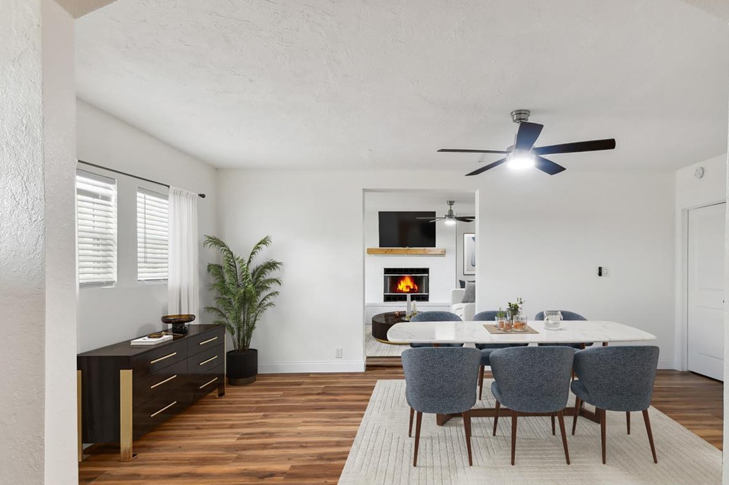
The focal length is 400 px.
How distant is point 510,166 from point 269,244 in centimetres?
327

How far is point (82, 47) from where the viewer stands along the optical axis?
8.01ft

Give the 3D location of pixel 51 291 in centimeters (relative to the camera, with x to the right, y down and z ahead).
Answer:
(-84, 14, 121)

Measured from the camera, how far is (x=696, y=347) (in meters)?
4.39

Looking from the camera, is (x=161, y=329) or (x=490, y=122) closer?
(x=490, y=122)

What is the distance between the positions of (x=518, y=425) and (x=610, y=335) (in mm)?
1066

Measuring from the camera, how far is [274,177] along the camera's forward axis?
17.4 ft

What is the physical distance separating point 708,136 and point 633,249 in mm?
1787

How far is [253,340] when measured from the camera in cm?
527

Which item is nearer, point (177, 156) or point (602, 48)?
point (602, 48)

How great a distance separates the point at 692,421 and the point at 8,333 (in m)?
4.42

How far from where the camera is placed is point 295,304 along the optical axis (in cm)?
523

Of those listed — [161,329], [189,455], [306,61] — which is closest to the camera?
[306,61]

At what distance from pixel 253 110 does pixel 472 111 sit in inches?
66.6

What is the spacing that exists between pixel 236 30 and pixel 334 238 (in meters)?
3.21

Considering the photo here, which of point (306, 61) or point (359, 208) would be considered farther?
point (359, 208)

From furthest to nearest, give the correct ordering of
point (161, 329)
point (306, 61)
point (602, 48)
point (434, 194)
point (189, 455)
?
1. point (434, 194)
2. point (161, 329)
3. point (189, 455)
4. point (306, 61)
5. point (602, 48)

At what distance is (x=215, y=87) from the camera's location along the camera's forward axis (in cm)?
287

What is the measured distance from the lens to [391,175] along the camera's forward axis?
5162 mm

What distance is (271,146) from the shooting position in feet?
14.0

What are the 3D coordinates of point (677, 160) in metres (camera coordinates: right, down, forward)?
(3.58, -0.94, 4.20)

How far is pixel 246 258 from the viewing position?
17.4 ft

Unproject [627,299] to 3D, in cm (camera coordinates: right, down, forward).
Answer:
(341, 73, 475)
